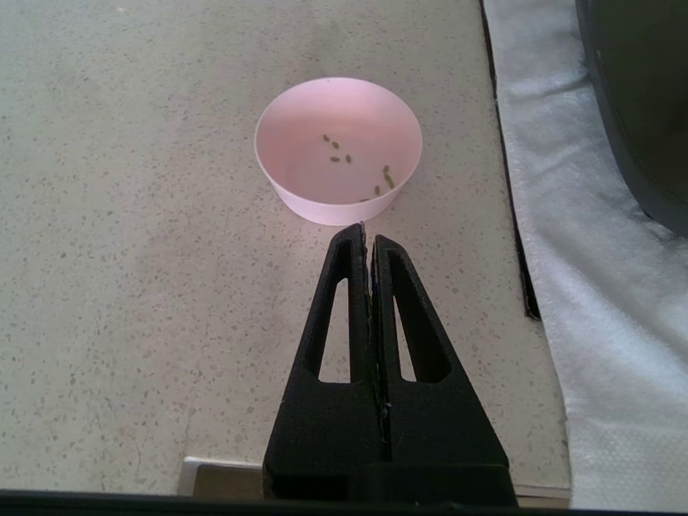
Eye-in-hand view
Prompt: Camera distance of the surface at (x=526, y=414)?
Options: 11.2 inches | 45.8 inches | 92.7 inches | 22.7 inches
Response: 11.2 inches

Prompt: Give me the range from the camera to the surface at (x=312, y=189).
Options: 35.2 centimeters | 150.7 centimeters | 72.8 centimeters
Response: 35.2 centimeters

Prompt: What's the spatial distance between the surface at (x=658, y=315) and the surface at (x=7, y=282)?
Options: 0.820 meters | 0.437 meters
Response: 0.437 meters

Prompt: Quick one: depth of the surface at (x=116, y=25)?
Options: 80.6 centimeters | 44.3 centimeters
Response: 44.3 centimeters

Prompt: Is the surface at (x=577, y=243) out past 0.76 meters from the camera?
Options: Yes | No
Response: No

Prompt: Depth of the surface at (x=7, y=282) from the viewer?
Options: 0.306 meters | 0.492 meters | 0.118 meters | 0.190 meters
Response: 0.306 meters

